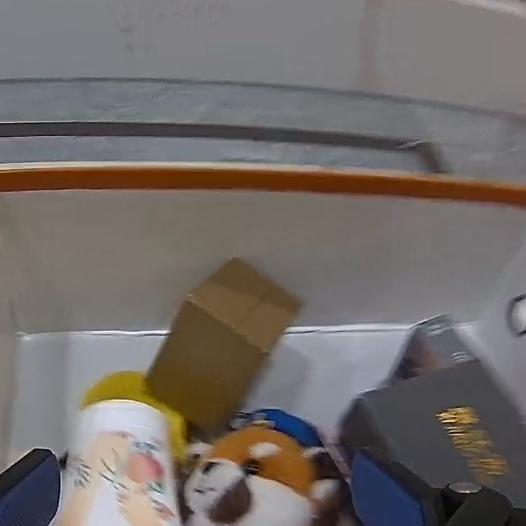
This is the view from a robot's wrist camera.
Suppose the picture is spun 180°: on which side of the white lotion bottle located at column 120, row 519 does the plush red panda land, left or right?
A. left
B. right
A. left
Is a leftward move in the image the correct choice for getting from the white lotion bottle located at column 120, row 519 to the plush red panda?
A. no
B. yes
A. no
